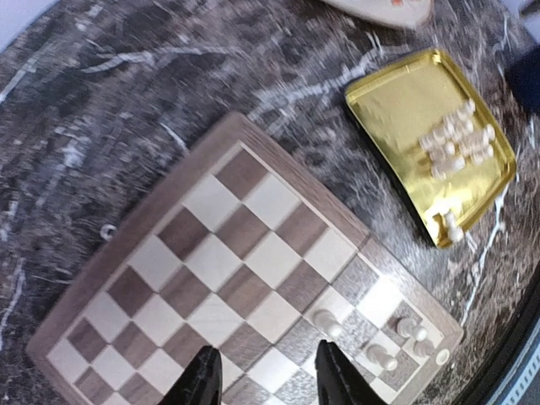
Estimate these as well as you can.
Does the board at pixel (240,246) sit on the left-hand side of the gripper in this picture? yes
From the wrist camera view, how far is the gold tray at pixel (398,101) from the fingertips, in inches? 10.4 in, roughly.
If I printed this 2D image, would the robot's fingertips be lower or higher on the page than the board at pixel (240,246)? In the 2D image, the robot's fingertips appear lower than the board at pixel (240,246).
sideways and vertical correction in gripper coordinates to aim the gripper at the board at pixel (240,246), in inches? It's 0.7 in left and 0.9 in down.
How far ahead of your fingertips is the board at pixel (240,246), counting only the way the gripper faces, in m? Looks like 0.112 m.
